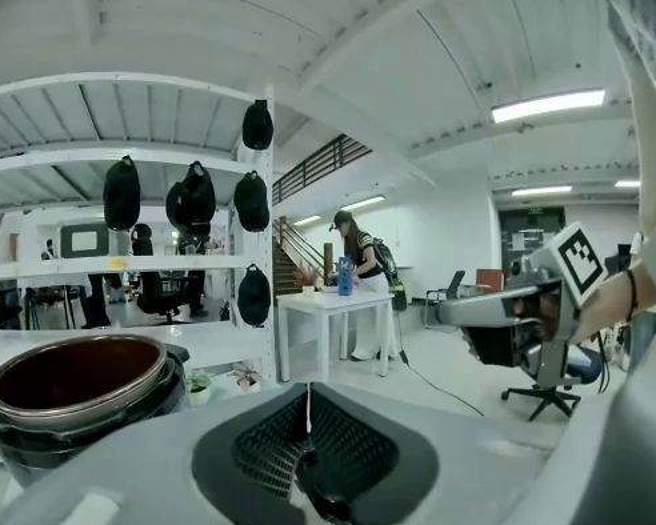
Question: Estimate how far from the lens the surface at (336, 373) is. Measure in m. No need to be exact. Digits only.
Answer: 1.7

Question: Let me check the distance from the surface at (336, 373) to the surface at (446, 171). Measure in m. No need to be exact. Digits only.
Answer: 4.1

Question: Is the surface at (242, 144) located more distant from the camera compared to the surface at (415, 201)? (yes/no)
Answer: No

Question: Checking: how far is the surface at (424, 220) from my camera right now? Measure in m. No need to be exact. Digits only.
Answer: 4.1

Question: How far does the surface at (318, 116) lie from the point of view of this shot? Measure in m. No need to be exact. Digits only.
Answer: 2.0

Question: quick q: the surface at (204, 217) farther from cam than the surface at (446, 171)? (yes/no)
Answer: No

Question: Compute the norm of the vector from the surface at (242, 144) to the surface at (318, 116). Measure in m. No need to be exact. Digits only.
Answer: 1.1

